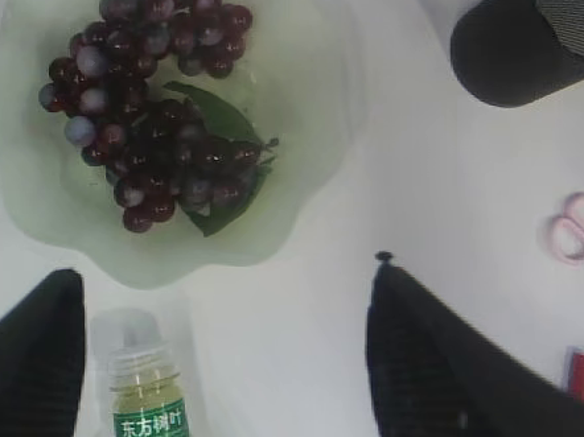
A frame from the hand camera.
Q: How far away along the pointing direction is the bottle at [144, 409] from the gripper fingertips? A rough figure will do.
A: 177 millimetres.
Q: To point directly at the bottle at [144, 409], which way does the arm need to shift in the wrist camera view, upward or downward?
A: Shift down, then it points at the bottle at [144, 409].
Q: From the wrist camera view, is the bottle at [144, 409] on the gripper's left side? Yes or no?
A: yes
